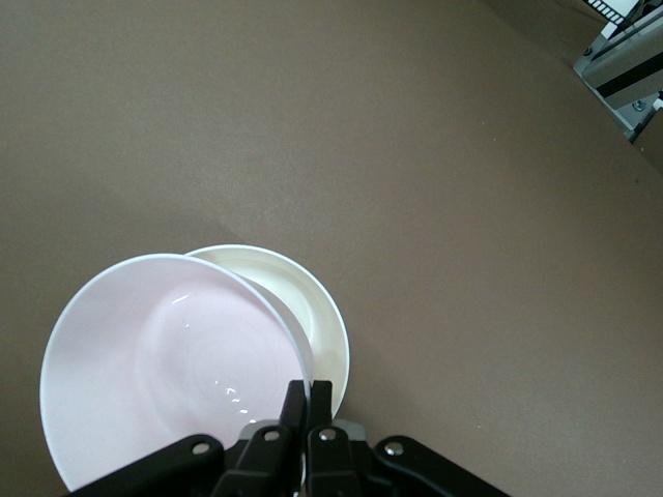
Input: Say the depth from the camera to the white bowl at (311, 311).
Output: approx. 10.0 inches
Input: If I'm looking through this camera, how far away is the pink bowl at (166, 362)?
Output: approx. 7.4 inches
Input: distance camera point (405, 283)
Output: approx. 10.5 inches
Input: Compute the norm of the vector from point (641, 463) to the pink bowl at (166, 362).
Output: approx. 13.3 inches
